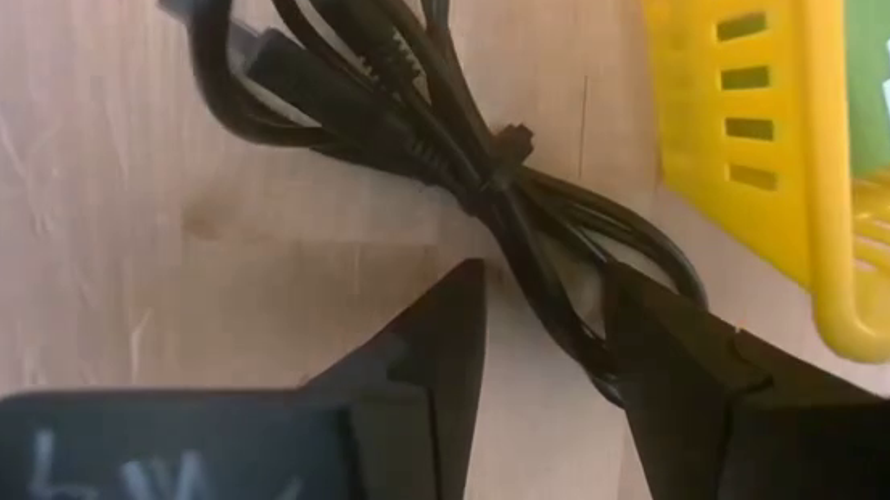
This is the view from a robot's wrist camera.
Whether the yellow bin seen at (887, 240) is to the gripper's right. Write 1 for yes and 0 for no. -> 1
